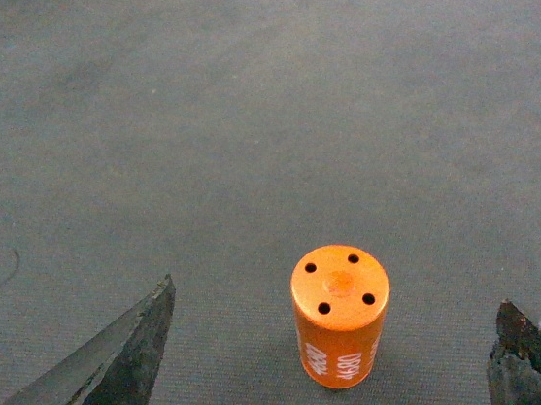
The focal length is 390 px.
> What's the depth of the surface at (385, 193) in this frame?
32.8 cm, roughly.
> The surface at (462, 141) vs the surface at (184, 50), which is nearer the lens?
the surface at (462, 141)
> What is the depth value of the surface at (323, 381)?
Somewhere near 20.6 cm.
